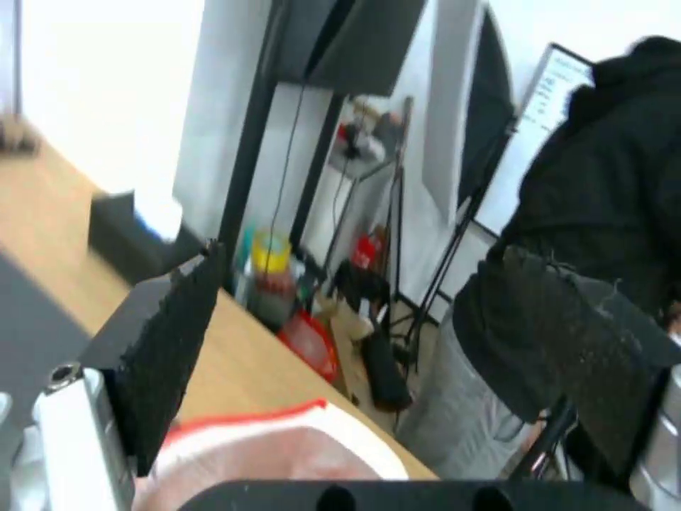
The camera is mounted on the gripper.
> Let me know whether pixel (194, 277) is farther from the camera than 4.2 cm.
yes
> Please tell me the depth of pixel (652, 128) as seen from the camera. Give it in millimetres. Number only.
590
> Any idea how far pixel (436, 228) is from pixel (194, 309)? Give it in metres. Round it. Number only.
2.68
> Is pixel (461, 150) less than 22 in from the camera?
no
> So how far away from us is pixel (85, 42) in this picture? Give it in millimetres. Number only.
816
